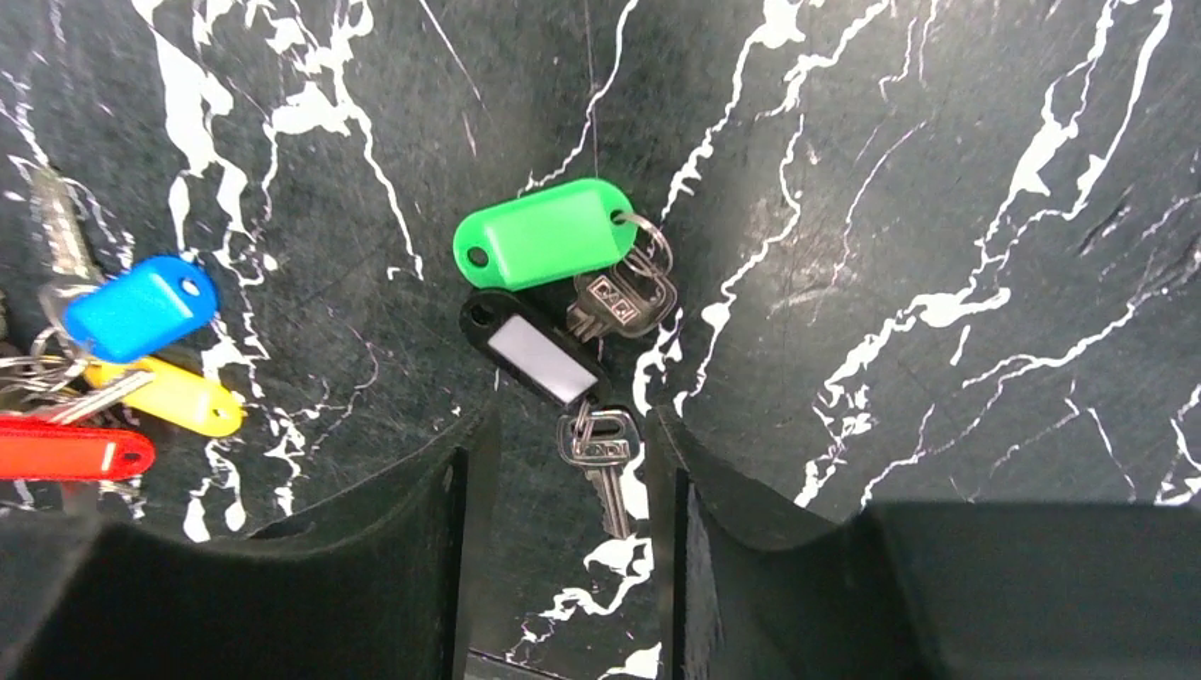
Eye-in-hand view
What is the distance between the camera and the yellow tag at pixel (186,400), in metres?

0.194 m.

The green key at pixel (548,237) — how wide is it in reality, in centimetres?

2.1 cm.

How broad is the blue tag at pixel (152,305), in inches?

0.9 in.

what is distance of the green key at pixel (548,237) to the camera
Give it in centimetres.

15.0 cm.

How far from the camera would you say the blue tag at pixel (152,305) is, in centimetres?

17.4 cm.

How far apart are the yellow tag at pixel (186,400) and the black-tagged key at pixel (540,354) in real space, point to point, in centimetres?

11.9 cm.

